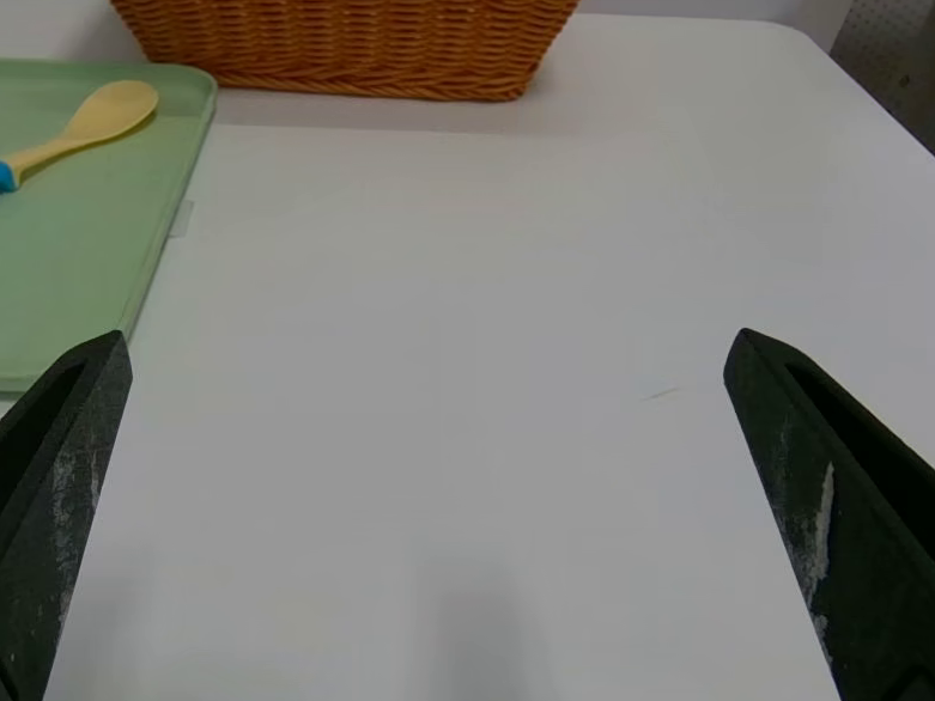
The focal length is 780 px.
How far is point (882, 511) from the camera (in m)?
0.079
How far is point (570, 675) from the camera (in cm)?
20.6
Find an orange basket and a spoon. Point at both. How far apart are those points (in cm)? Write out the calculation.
Orange basket: pixel (429, 26), depth ~ 41.5 cm
Spoon: pixel (115, 110), depth ~ 41.6 cm
Offset in the image plane ~ 17.4 cm
Depth offset = 41.6 - 41.5 = 0.1 cm
Straight-line distance = sqrt(offset in the image plane**2 + depth offset**2) = sqrt(17.4**2 + 0.1**2) = 17.4 cm
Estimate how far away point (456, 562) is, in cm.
23.0
